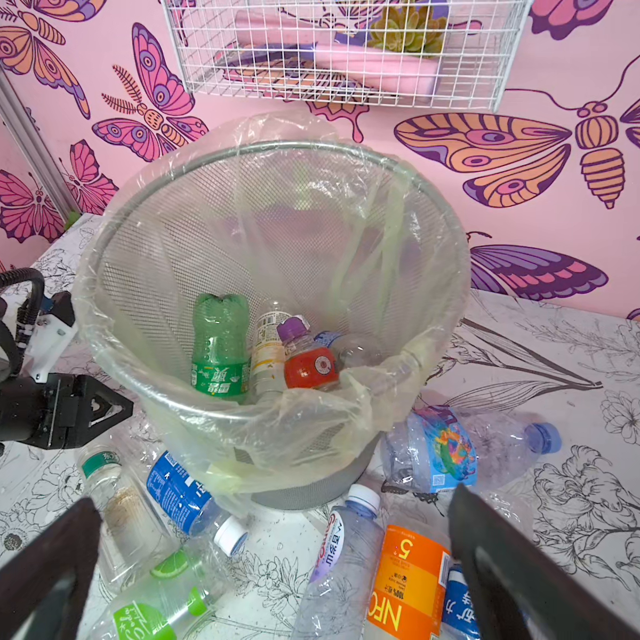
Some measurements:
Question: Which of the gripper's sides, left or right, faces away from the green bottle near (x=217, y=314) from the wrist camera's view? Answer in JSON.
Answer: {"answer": "right"}

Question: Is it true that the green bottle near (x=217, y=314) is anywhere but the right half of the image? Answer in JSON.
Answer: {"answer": "yes"}

